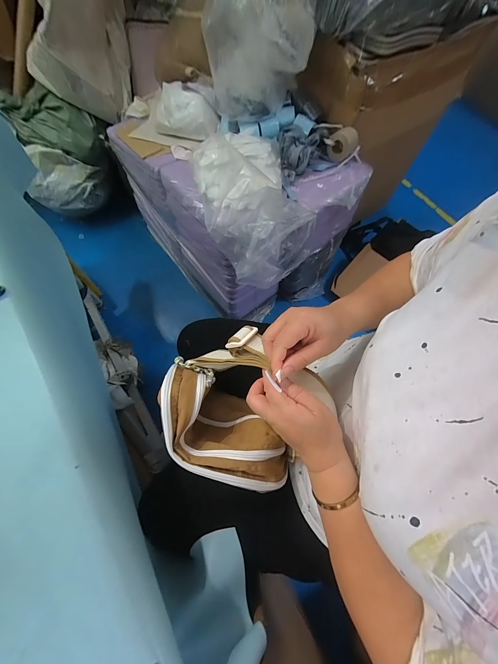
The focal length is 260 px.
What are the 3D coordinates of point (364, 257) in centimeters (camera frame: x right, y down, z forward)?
(53.9, -33.1, 119.9)

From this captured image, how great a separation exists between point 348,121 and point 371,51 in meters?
0.141

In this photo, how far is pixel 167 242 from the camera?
1.189 metres

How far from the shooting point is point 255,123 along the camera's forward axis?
836mm

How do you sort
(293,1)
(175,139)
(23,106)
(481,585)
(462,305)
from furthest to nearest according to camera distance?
1. (23,106)
2. (175,139)
3. (293,1)
4. (462,305)
5. (481,585)

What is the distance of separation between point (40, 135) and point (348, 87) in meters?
1.159

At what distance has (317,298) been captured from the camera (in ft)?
3.892

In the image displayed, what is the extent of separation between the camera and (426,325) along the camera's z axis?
237 mm

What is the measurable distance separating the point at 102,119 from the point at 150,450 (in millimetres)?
1326

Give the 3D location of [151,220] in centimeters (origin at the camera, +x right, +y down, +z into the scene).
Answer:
(-43.7, -49.2, 120.1)

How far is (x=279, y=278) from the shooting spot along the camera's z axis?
0.755m

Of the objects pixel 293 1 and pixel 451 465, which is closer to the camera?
pixel 451 465

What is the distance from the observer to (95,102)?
1082mm

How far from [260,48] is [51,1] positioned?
2.292 feet

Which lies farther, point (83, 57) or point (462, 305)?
point (83, 57)

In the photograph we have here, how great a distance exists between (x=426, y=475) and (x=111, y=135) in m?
1.353

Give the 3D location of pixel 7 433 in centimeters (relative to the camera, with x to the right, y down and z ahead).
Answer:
(-30.0, 12.9, 31.6)

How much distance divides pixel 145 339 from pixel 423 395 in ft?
3.612

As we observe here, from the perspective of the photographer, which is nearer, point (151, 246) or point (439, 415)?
point (439, 415)

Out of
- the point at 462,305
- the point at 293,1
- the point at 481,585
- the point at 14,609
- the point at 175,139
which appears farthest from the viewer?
the point at 175,139

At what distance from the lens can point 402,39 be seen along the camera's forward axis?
72.4cm

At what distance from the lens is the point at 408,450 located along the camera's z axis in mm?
207

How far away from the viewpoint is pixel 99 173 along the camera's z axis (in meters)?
1.221
